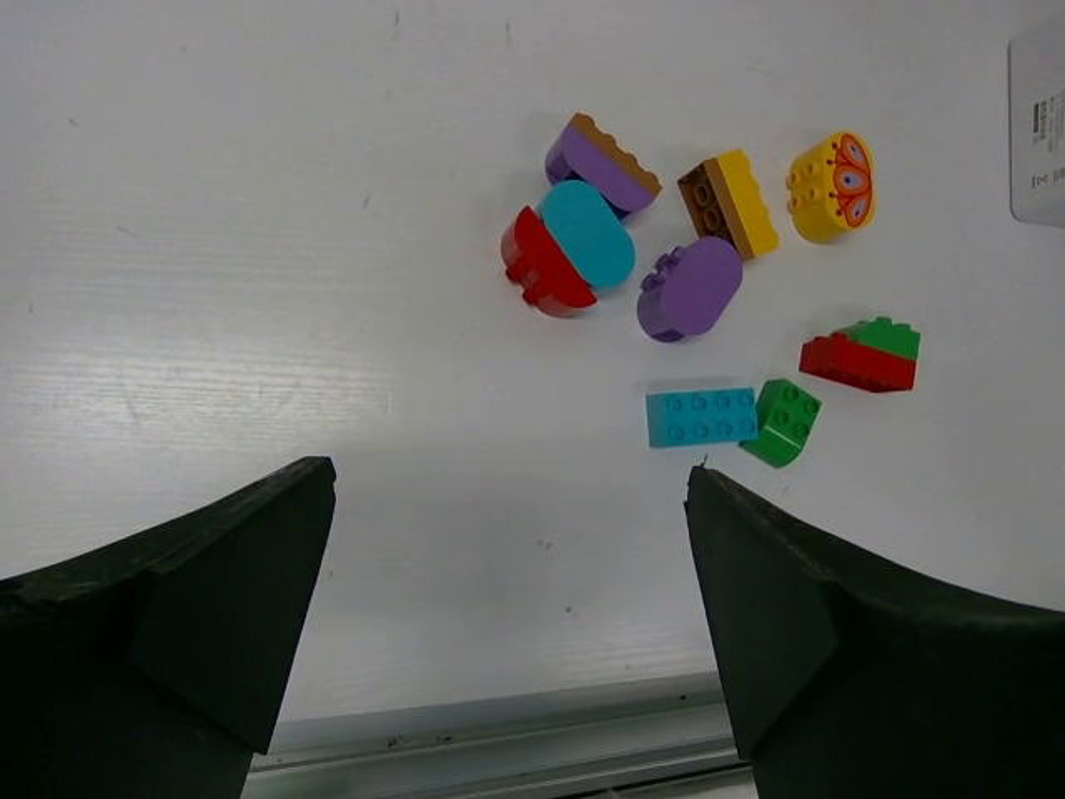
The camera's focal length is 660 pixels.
**Question:** To slide the red studded plastic brick at (834,358) away from the centre of the photo, which side of it should you push on, left or right?
**Answer:** left

**Question:** If the red studded plastic brick at (834,358) were knocked straight sideways toward the farther of the photo's left and right edges, which edge would it head for, right or left?
**Answer:** left

